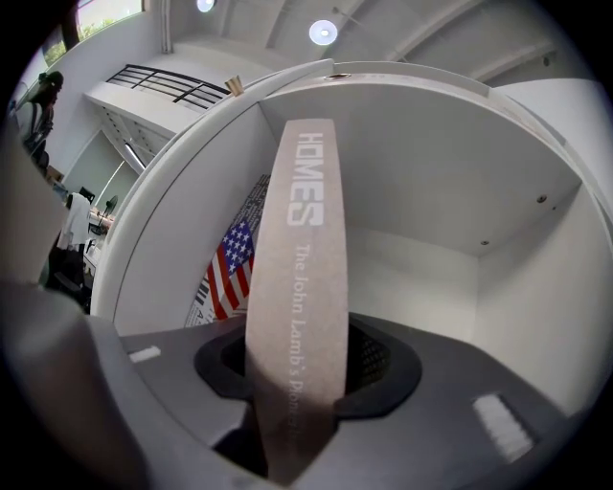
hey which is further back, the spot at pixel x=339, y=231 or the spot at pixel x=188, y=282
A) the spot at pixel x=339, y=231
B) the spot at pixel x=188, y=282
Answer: B
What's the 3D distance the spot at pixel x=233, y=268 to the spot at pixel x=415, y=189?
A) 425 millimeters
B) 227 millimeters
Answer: B
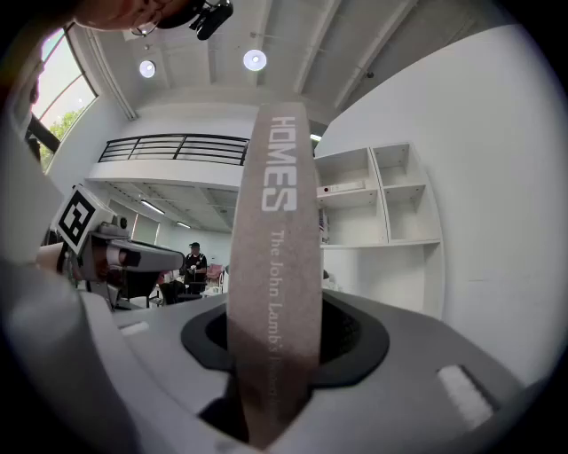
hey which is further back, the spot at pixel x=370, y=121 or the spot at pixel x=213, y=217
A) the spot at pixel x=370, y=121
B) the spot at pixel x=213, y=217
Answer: B
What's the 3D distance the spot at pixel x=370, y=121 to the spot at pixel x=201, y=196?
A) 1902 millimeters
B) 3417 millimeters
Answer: B
